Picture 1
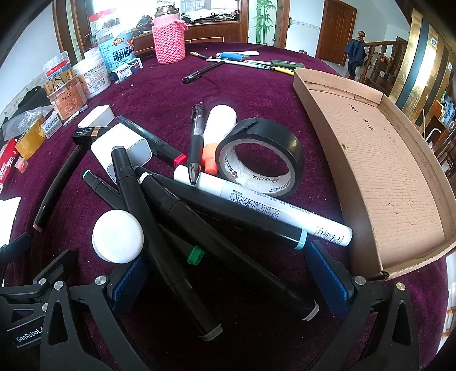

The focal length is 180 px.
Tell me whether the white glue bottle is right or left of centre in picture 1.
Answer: Right.
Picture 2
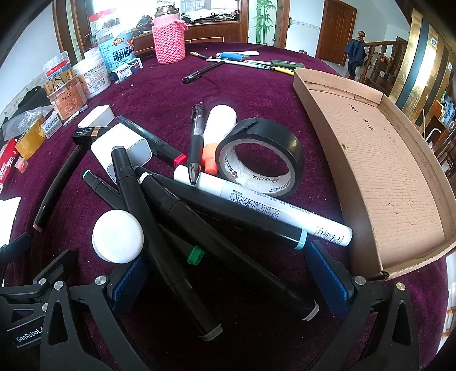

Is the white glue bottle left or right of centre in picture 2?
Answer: Right.
